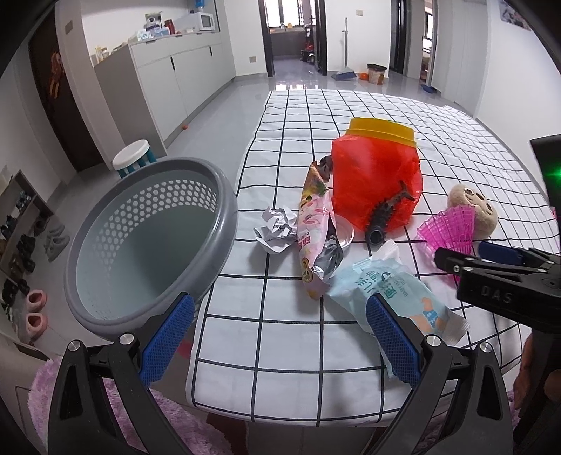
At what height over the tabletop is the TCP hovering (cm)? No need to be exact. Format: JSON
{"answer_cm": 4}
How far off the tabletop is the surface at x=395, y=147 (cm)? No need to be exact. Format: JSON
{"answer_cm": 7}
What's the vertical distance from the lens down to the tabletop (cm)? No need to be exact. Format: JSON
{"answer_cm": 17}
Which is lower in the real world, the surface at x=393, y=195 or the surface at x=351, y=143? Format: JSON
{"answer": "surface at x=393, y=195"}
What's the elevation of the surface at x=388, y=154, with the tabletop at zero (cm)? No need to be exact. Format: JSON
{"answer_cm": 7}
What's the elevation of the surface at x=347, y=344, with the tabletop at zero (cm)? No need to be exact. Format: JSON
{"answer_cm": 0}
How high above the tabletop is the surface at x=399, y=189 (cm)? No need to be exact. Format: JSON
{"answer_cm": 3}
